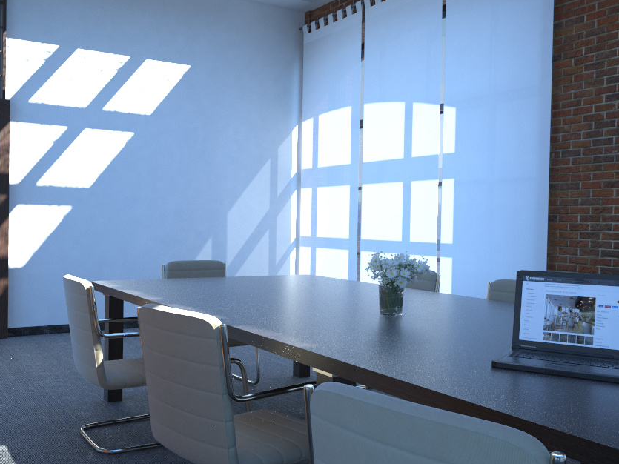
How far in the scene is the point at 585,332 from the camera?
2.14 m

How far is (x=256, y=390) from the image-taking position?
482cm

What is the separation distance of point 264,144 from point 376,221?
1.99 m

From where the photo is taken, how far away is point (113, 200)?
288 inches

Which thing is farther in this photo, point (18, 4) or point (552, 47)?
point (18, 4)

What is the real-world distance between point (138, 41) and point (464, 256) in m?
4.33

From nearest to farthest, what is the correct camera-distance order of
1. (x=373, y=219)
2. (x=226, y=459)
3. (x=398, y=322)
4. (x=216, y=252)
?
1. (x=226, y=459)
2. (x=398, y=322)
3. (x=373, y=219)
4. (x=216, y=252)

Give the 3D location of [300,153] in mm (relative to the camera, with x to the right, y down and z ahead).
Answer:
(-118, -1029, 8657)

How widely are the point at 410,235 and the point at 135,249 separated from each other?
3.10 m

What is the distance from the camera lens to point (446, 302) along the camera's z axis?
12.2 ft

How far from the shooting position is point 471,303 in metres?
3.66

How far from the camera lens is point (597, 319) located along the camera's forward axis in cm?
213

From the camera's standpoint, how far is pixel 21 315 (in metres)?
6.80

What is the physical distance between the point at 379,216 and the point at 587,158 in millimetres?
2479

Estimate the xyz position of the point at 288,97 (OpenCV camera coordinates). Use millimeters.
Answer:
(-280, -1745, 8530)

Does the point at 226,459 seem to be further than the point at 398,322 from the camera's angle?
No

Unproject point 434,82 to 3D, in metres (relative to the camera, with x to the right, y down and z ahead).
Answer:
(1.24, -1.47, 6.53)

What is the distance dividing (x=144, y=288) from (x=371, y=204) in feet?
12.3

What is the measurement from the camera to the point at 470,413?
1.60 metres

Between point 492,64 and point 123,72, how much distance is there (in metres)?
3.99

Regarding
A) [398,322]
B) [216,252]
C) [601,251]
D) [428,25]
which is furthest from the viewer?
[216,252]

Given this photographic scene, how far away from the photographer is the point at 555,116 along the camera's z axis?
547cm

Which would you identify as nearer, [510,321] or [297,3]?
[510,321]
